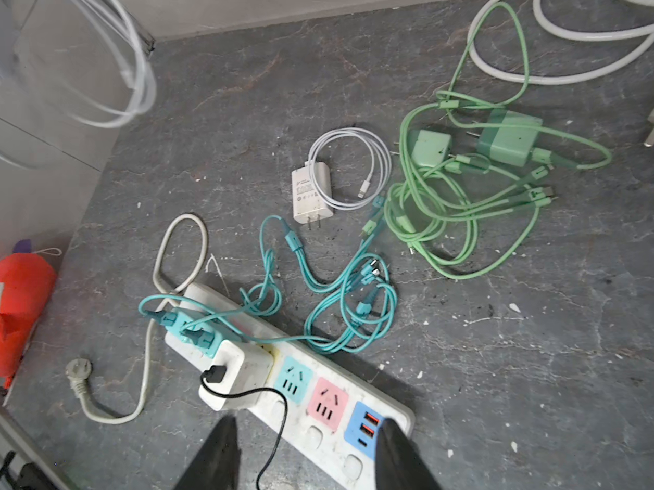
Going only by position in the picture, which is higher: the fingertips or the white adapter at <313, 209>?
In the picture, the white adapter at <313, 209> appears higher than the fingertips.
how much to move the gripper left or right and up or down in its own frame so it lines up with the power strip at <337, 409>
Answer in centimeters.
Go 3.0 centimeters to the right and 19.5 centimeters down.
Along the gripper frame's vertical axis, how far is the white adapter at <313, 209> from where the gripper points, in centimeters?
You'd move 7.4 centimeters down.
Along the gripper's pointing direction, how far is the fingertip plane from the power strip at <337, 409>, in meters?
About 0.158 meters, forward only.
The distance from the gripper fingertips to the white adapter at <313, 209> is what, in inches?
Distance is 12.7 inches.
